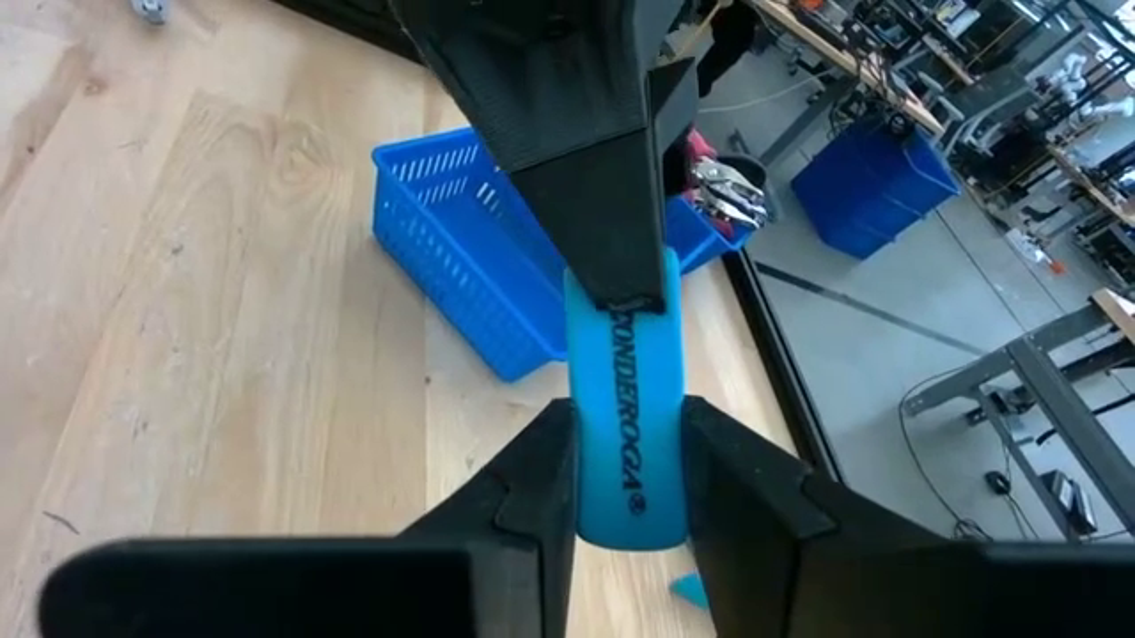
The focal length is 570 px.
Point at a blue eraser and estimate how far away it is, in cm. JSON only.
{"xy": [625, 344], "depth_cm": 10.4}
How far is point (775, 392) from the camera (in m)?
0.478
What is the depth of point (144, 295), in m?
0.255
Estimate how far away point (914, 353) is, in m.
2.933
